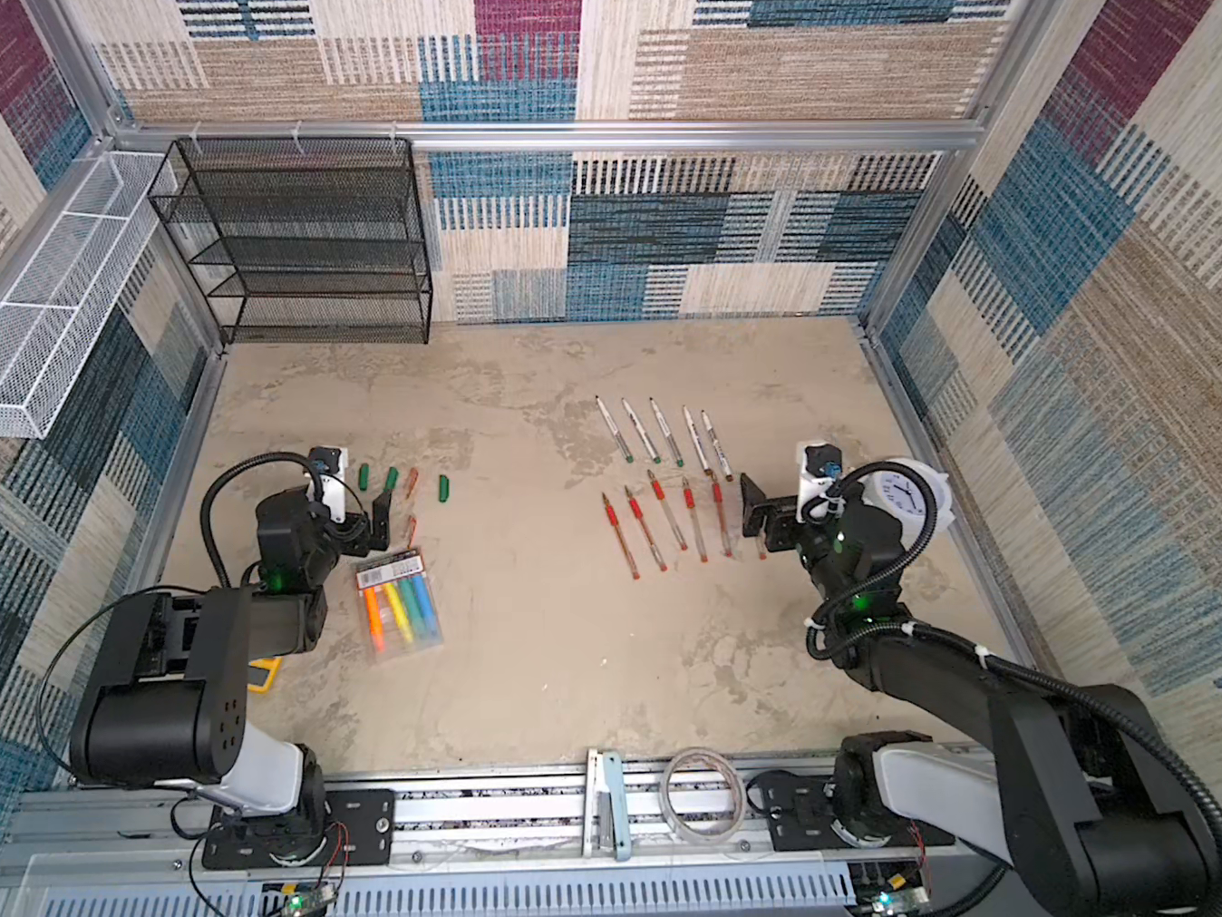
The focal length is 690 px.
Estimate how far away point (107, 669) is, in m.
0.469
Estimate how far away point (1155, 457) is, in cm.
71.5
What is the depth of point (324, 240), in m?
1.115
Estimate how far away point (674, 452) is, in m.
1.049
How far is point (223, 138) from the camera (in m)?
0.931
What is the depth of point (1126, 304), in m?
0.742
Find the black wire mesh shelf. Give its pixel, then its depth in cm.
(334, 224), 110.3 cm
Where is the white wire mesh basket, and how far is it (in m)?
(28, 355), 0.738 m
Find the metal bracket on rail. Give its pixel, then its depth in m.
(606, 833), 0.725 m
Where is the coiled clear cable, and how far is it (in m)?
(705, 751), 0.785 m
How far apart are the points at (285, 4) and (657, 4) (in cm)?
45.1
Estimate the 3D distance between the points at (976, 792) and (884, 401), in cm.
71.4
